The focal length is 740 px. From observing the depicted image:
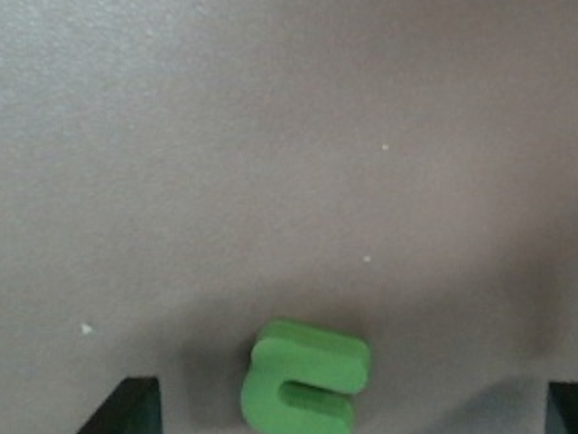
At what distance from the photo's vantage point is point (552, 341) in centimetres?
15.2

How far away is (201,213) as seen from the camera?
6.12 inches

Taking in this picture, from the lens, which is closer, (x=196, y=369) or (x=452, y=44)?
(x=452, y=44)

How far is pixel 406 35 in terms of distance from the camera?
136mm

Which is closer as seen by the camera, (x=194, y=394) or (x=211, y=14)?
(x=211, y=14)

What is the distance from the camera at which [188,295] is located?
16.2 centimetres

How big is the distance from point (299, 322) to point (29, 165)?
0.207 ft

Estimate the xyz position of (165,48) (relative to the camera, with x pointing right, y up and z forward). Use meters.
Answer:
(-0.023, 0.033, 0.145)

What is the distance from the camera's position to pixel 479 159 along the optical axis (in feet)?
0.465

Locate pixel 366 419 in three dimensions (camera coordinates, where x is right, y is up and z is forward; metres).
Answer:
(0.017, -0.044, 0.166)

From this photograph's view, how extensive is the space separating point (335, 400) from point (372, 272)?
0.096 feet

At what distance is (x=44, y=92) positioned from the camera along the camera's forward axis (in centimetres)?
15.2

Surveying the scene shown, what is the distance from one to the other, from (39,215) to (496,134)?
94 mm

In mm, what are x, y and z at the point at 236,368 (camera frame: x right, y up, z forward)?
(-10, -32, 166)

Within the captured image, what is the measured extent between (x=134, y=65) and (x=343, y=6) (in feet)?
0.138

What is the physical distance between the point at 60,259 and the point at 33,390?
0.032 meters

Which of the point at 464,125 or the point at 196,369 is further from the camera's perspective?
the point at 196,369

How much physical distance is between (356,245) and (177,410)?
0.182 ft

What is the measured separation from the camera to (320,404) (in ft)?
0.528

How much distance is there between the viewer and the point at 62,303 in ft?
0.550

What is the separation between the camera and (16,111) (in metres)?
0.155
